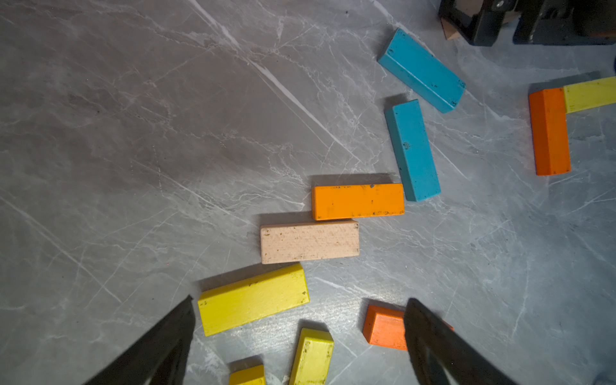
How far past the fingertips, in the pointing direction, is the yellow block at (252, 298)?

approximately 5.9 centimetres

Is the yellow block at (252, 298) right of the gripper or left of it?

left

